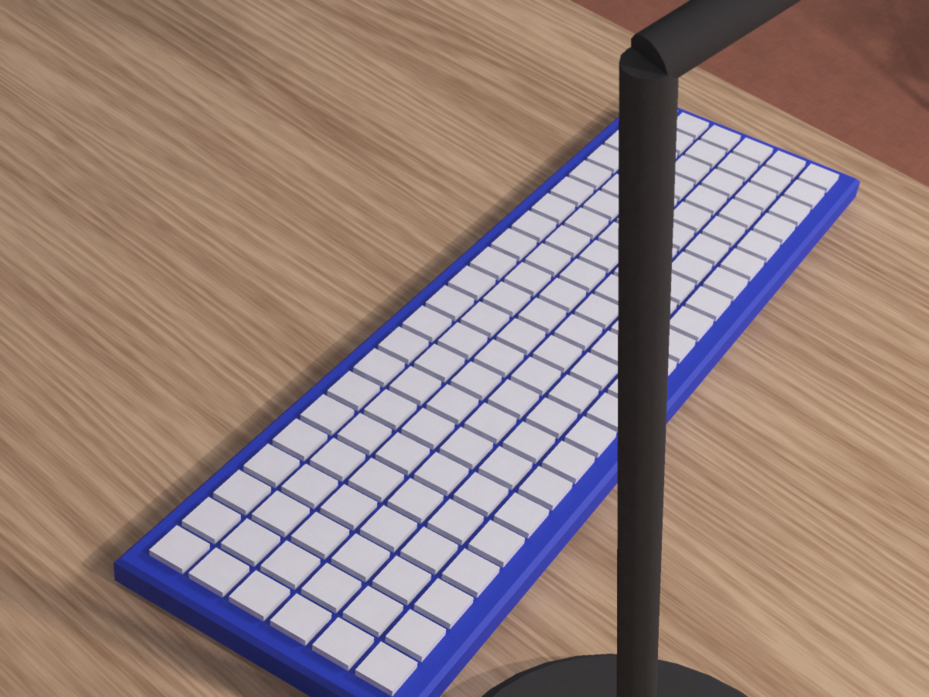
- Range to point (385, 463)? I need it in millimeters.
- 673 mm.
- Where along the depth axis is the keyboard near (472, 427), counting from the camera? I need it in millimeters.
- 691 mm.
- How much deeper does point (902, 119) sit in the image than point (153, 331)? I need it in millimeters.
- 1730 mm.
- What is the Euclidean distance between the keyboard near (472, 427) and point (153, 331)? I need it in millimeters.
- 158 mm.
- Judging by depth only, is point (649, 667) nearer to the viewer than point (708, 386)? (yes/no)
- Yes.
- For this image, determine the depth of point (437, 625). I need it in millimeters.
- 607 mm.
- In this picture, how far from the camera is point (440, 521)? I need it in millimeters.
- 647 mm.
